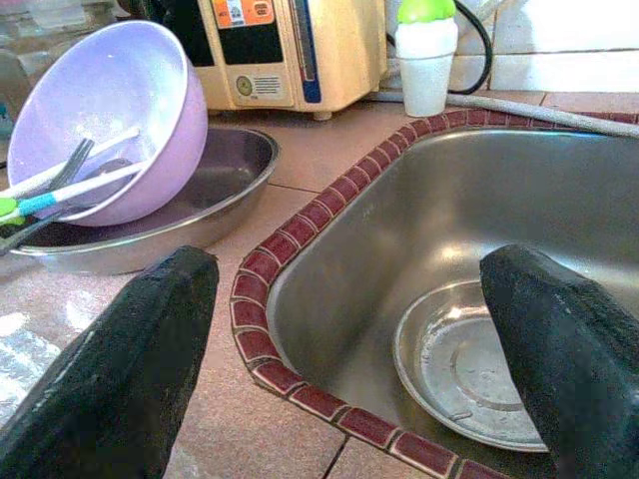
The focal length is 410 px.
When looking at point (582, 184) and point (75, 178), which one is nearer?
point (75, 178)

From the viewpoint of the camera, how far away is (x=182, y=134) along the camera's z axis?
0.232 metres

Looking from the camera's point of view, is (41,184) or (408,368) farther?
(408,368)

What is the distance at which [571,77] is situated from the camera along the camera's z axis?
386 millimetres

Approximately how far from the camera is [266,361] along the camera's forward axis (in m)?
0.161

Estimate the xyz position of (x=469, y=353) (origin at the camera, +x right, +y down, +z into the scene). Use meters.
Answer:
(0.122, 0.096, 0.322)

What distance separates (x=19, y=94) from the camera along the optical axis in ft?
1.163

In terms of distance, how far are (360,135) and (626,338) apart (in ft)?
1.052

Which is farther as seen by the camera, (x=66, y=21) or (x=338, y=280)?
(x=66, y=21)

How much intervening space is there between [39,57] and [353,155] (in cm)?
26.6

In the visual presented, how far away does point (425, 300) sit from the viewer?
35.9 centimetres

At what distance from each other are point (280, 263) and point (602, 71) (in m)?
0.361

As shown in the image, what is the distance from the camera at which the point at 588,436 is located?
0.210ft

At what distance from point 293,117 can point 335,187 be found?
16.9 cm

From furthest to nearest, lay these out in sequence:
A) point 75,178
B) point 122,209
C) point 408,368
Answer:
point 408,368 > point 75,178 > point 122,209

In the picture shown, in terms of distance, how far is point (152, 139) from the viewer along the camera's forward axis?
30.5cm

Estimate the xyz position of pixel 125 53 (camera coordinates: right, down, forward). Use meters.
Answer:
(-0.138, -0.130, 0.288)

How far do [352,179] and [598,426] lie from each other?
0.247m

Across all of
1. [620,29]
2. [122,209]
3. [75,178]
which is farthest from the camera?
[620,29]

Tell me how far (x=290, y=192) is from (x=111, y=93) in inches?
6.06

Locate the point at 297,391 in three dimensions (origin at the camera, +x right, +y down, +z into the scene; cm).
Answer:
(-0.8, 5.7, 14.6)

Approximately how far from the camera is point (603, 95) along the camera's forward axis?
14.54 inches

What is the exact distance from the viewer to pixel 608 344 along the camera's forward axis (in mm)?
60
